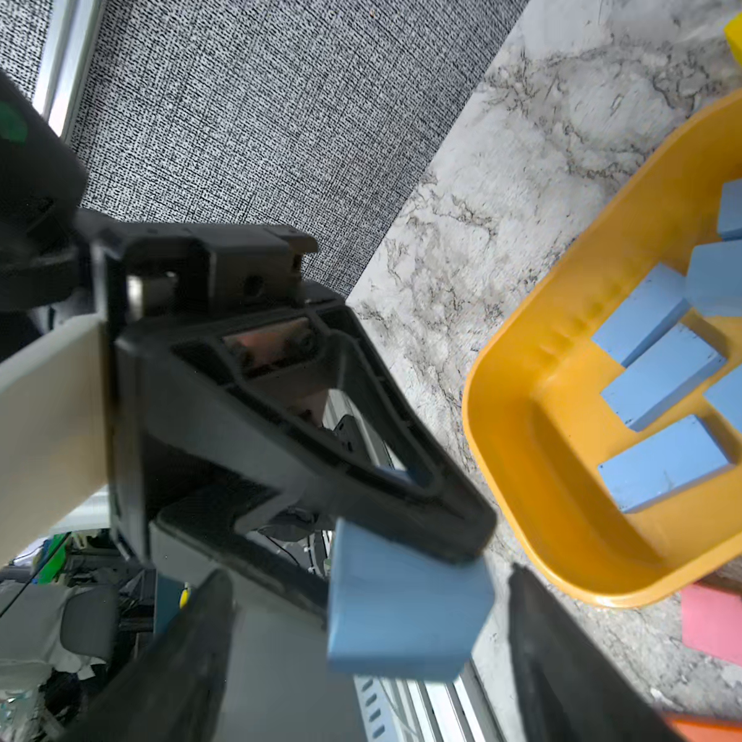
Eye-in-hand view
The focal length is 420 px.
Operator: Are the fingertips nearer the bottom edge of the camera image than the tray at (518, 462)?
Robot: Yes
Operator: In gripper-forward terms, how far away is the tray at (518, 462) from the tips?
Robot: 0.168 meters
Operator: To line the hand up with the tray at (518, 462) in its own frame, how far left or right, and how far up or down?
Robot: Right by 0.102 meters; down by 0.102 meters
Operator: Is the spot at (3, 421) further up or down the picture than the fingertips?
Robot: Up
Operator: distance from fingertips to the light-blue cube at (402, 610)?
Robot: 0.011 meters
